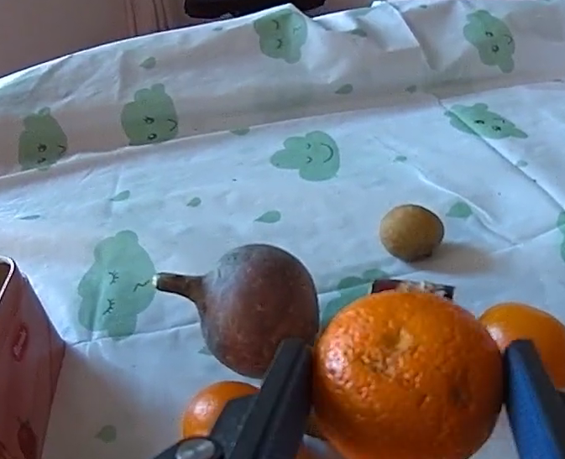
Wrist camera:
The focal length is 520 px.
Let me know the depth of the spot at (116, 64). (Unit: millimeters) Answer in JSON. Answer: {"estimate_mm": 385}
Is the spot at (296, 82) located more distant from the camera compared to the spot at (276, 430)? Answer in JSON. Answer: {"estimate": true}
If you measured from the camera, would the spot at (199, 104) or the spot at (93, 232) be closer? Answer in JSON. Answer: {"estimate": "spot at (93, 232)"}
What's the range from the camera to the spot at (452, 226)? (Unit: millimeters) Answer in JSON. Answer: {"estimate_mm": 246}
Can you tell how far the spot at (102, 49) is from the camera? (Unit: millimeters) Answer in JSON. Answer: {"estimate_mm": 397}
Not the pixel distance, the real one: how far is the spot at (452, 226) from the spot at (116, 64)? (Unit: millimeters) Answer in JSON. Answer: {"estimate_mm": 293}
